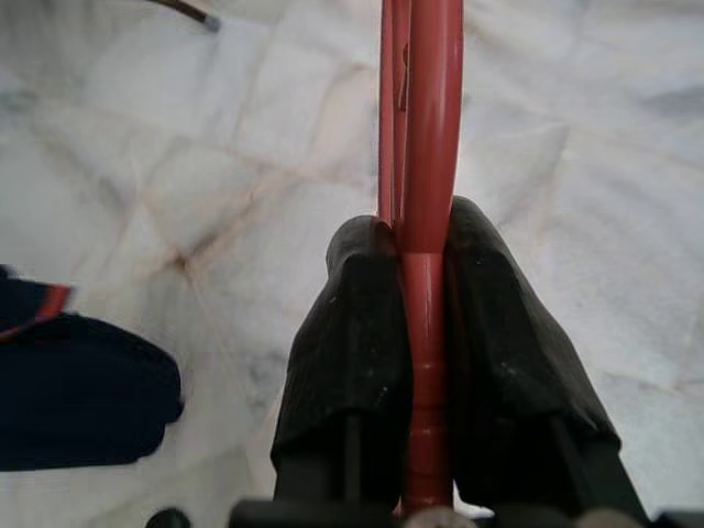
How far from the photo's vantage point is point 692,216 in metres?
0.74

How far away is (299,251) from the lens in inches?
29.47

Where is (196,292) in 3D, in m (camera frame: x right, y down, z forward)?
(-0.260, 0.055, 0.740)

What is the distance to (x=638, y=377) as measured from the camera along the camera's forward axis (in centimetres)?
65.8

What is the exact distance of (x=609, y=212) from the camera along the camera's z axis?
29.36 inches

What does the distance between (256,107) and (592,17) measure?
674 millimetres

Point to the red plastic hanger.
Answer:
(419,165)

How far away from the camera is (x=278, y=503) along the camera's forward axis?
5.5cm

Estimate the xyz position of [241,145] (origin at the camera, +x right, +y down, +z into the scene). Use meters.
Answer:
(-0.203, -0.208, 0.812)

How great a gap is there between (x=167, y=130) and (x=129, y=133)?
0.07 metres

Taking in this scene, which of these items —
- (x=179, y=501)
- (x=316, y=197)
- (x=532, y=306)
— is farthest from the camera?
(x=316, y=197)

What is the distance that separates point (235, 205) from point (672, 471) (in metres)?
0.78

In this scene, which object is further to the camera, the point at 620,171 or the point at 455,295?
the point at 620,171

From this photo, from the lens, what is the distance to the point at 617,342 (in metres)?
0.68

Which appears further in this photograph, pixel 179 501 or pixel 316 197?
pixel 316 197

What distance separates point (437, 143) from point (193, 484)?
718 millimetres

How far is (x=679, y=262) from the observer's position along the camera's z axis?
71.5cm

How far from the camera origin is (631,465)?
0.62 meters
